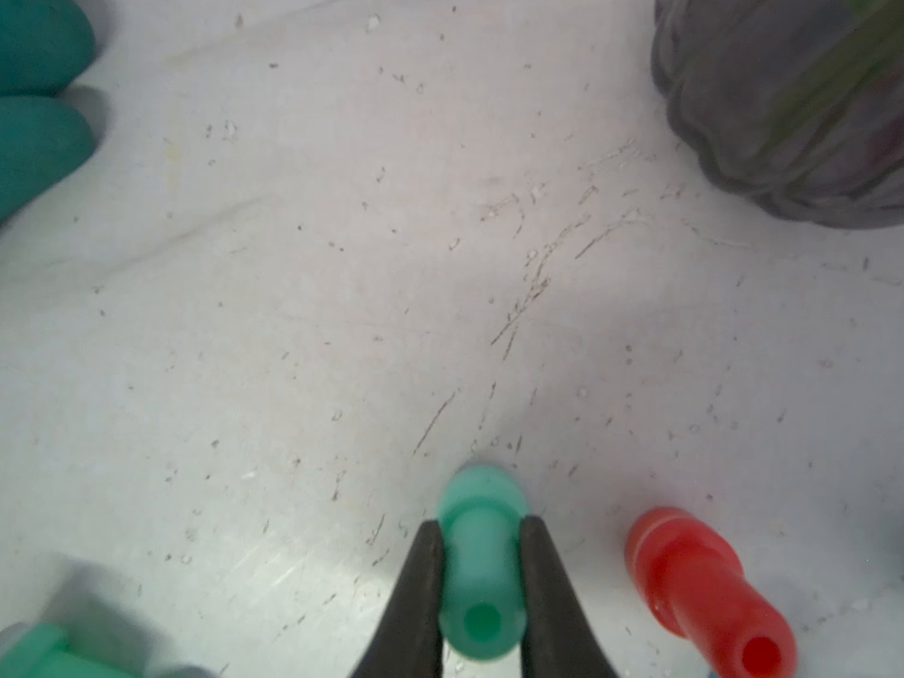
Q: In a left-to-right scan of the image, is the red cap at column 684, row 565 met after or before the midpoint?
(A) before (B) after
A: (B)
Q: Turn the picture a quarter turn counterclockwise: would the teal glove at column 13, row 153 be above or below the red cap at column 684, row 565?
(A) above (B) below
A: (B)
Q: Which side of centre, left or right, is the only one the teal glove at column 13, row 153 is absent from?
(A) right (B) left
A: (A)
